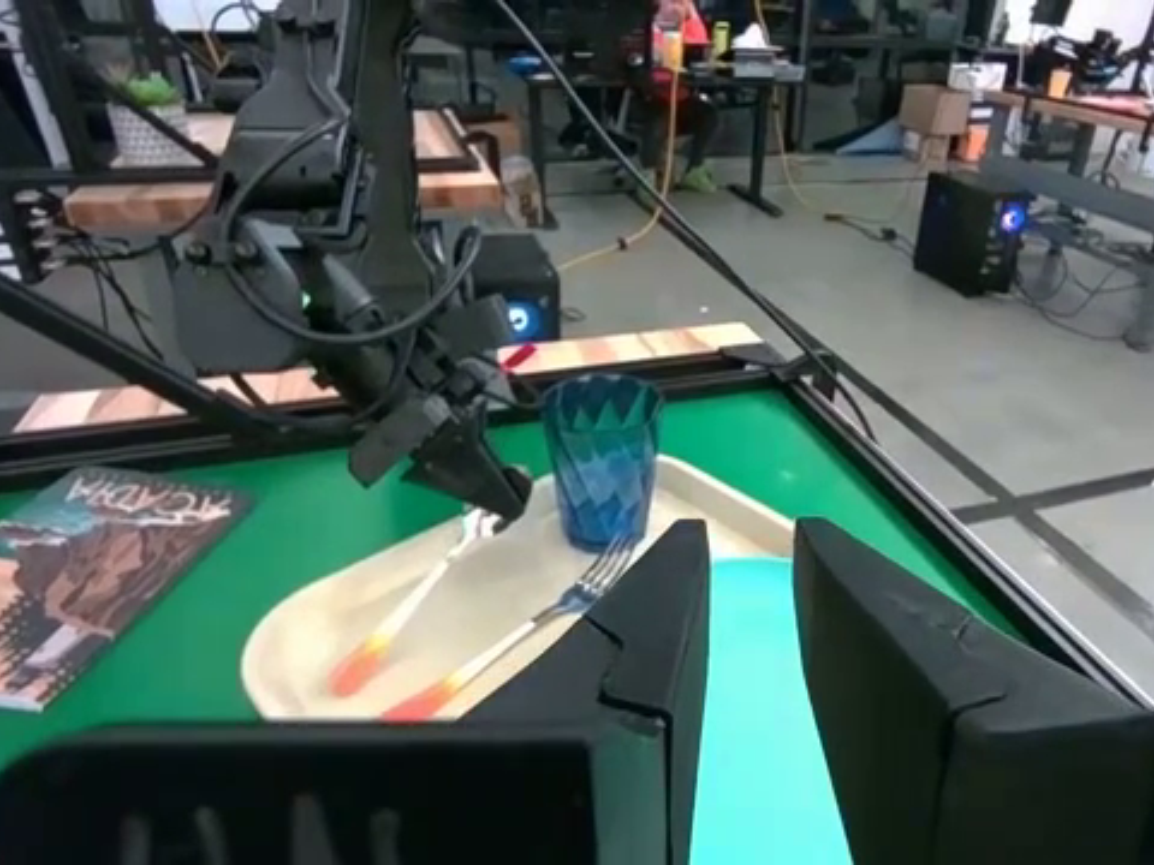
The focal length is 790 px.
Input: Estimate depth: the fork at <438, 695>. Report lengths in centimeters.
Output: roughly 46.9cm
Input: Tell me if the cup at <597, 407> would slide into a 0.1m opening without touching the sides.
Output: yes
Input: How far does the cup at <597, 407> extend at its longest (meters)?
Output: roughly 0.129m
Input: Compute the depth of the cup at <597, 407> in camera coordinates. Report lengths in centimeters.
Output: roughly 59.4cm
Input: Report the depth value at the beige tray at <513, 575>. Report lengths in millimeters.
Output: roughly 566mm
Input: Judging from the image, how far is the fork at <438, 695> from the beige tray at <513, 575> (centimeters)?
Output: roughly 11.3cm
